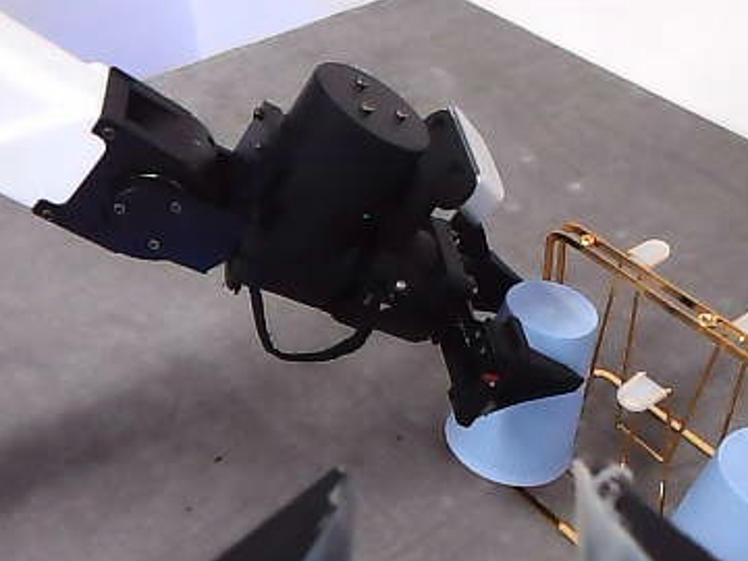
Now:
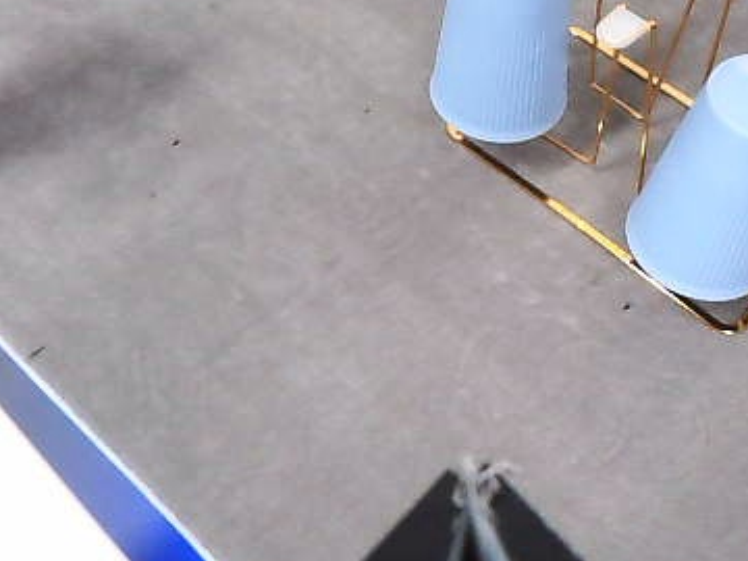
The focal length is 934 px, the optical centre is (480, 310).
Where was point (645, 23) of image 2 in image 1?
[662, 391]
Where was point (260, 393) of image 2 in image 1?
out of view
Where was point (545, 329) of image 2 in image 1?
out of view
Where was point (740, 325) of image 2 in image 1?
out of view
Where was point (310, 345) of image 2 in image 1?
out of view
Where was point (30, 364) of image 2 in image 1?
out of view
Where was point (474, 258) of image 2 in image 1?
out of view
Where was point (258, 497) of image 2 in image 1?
out of view
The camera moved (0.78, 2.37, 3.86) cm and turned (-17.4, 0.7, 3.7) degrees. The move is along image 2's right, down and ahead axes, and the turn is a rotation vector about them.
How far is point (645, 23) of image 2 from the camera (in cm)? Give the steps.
Match in image 1: (662, 391)
Lens distortion: small
Without the rotation = (662, 391) rotated by (17.4, -0.7, -3.7) degrees = (650, 92)
Shift in y = 92 − 23 = 69 px
Pixels from centre = 92 − 310 = -218 px
Depth = (focal length × move down − pixels from centre × move ahead) ÷ shift = (934 × 2.37 − (-218) × 3.86) ÷ 69 = (2213.58 − (-841.48)) ÷ 69 = 3055.06 ÷ 69 = 44.3 cm
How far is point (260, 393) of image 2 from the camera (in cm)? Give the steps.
Match in image 1: out of view, so can't triangulate
Depth by eye ≈ 50.0 cm
